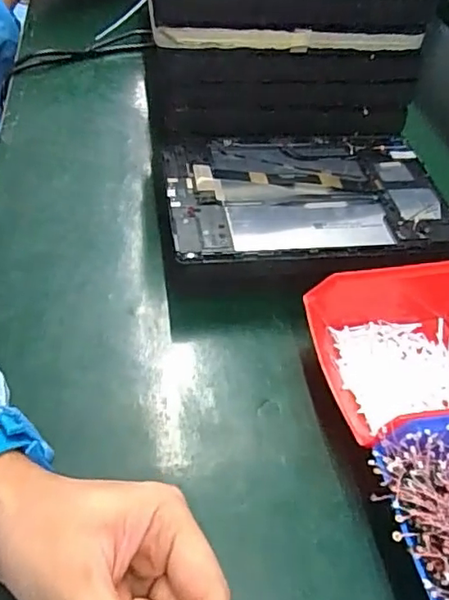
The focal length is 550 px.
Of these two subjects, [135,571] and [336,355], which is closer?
[135,571]

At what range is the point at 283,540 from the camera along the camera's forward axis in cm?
33.7

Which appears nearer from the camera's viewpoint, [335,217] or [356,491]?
[356,491]

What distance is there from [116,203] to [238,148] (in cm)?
12.6

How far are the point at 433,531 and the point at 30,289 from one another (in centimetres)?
32.0

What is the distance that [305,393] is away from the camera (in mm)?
404

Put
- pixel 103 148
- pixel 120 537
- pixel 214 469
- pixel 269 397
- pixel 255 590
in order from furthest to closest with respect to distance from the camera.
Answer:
pixel 103 148, pixel 269 397, pixel 214 469, pixel 255 590, pixel 120 537

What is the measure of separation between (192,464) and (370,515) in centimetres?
11.4

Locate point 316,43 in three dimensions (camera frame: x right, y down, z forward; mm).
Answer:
(83, -230, 472)

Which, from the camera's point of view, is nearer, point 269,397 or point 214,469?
point 214,469

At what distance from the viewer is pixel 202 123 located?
1.740ft

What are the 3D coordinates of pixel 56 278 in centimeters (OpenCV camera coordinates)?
(-13.7, -1.8, 44.4)

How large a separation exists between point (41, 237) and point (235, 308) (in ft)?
0.604

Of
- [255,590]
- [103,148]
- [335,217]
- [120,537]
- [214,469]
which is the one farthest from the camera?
[103,148]

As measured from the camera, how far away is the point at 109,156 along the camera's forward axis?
1.827 ft

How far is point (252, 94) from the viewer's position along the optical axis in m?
0.506

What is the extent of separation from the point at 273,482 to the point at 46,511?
153 mm

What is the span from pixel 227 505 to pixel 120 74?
53.8 cm

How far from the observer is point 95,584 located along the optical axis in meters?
0.229

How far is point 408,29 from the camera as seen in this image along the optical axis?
469 millimetres

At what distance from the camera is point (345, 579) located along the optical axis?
1.080ft

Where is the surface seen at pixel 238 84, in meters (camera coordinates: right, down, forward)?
(0.013, -0.201, 0.495)

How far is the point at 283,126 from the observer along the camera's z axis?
1.764 feet
